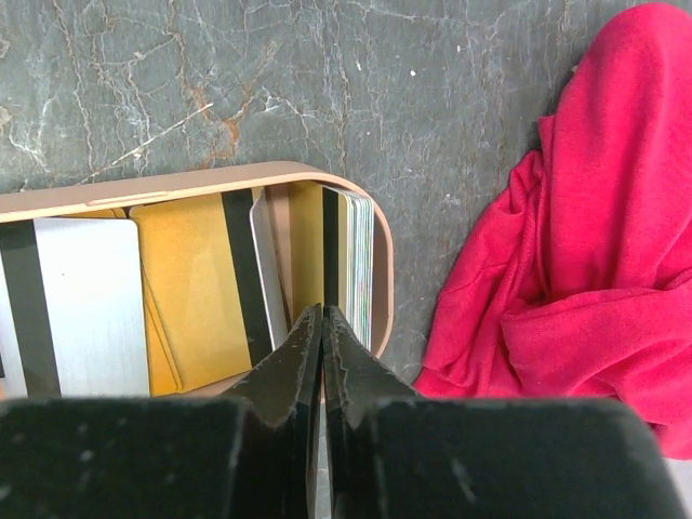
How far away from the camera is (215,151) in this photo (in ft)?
0.638

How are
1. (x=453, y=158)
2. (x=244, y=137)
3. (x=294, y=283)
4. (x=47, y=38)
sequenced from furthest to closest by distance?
(x=453, y=158) → (x=294, y=283) → (x=244, y=137) → (x=47, y=38)

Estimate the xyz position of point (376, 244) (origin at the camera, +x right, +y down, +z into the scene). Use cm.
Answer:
(1.2, -0.6, 18.8)

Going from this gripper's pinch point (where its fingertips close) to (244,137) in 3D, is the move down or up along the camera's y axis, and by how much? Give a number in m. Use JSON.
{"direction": "up", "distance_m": 0.069}

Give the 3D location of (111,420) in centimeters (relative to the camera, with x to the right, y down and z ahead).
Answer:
(-1.7, 1.1, 3.2)

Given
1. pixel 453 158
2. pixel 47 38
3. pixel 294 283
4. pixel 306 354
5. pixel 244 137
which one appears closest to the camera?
pixel 306 354

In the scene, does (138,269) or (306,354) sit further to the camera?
(138,269)

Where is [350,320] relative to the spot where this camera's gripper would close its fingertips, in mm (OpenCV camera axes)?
(10, 6, 30)

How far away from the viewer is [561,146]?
22.7cm

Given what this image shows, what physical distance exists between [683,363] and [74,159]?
0.264m

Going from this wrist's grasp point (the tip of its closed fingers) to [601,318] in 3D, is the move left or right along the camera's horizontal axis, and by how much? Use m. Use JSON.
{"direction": "right", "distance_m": 0.116}

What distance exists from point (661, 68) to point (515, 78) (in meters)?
0.061

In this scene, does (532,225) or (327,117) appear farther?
(532,225)

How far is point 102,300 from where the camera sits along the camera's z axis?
0.177 metres

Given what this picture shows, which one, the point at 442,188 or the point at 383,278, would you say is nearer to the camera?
the point at 383,278

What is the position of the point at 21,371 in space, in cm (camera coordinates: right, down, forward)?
(-13.0, 4.5, 18.0)

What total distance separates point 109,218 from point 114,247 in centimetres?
1.1

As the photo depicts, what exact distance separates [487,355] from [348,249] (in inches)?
4.71

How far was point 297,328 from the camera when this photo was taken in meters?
0.119

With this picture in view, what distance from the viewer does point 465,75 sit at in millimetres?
227

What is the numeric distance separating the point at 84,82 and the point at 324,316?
128 millimetres

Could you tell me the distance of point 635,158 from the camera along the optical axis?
213 millimetres

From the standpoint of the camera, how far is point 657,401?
0.669ft

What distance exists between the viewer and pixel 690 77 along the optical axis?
22.0cm

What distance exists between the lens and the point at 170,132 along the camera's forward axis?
185mm

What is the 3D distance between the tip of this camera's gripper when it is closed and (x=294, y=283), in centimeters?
7.1

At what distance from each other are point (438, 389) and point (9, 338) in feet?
0.694
